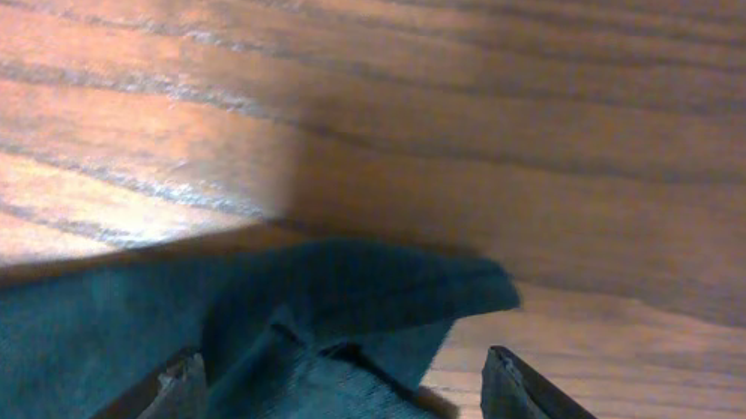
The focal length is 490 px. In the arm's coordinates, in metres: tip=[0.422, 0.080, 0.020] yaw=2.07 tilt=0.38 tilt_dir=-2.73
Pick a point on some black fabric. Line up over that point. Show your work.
Black fabric: pixel (314, 322)
Going straight down, the gripper lands at: (338, 340)
Gap right in the image: about -0.005 m
Gap up in the image: about 0.005 m
Image right, in the arm's axes = (cos(yaw), sin(yaw)) = (cos(2.07), sin(2.07)) = (-0.479, 0.878)
Image up, in the arm's axes = (-sin(yaw), cos(yaw)) = (-0.878, -0.479)
Move = gap right * image right + gap up * image up = -0.005 * (-0.479, 0.878) + 0.005 * (-0.878, -0.479) = (-0.002, -0.007) m
Goal = tip + move = (0.422, 0.080) + (-0.002, -0.007) = (0.420, 0.073) m
Distance to move = sqrt((-0.002)^2 + (-0.007)^2) = 0.007 m
Lined up before moving (within 0.02 m)? 0.007 < 0.02, so yes
